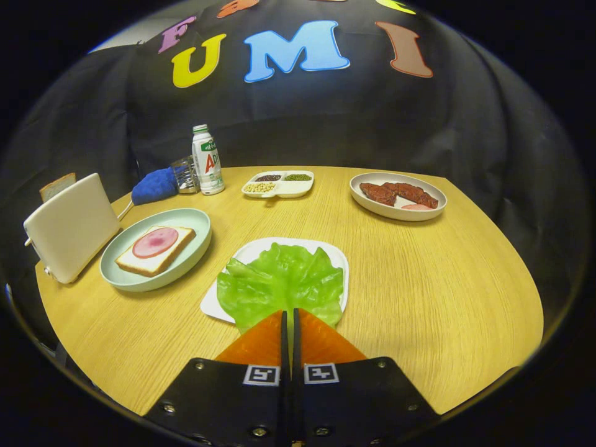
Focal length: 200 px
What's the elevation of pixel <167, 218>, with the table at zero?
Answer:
3.1 centimetres
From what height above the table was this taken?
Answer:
17.1 centimetres
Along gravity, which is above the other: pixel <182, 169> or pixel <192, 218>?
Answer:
pixel <182, 169>
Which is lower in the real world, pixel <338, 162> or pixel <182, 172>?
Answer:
pixel <338, 162>
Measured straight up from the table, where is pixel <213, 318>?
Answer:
0.0 centimetres
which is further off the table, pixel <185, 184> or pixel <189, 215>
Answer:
pixel <185, 184>
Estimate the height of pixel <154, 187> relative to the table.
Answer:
7.0 centimetres
